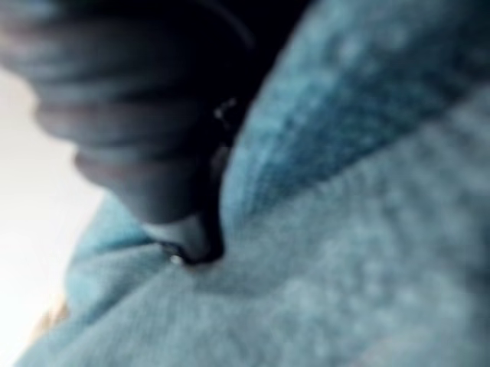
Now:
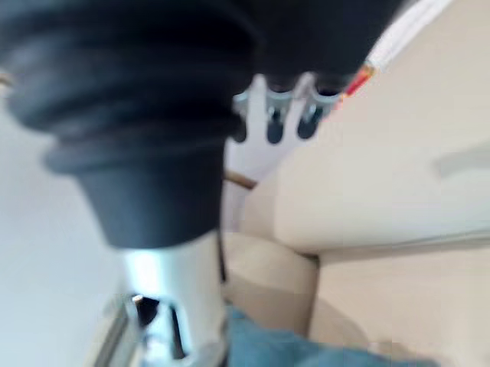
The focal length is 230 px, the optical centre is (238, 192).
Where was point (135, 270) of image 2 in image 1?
moved
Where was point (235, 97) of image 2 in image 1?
moved
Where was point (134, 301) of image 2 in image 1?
moved
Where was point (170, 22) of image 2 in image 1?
on the gripper
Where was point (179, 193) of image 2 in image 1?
on the gripper
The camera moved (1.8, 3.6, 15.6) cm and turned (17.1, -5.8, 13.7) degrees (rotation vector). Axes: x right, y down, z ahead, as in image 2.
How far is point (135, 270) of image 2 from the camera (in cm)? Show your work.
Same point in image 1: it moved, so can't triangulate
Estimated depth ~ 6.7 cm
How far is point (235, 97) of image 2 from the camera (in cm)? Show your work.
Same point in image 1: it moved, so can't triangulate
Estimated depth ~ 6.4 cm
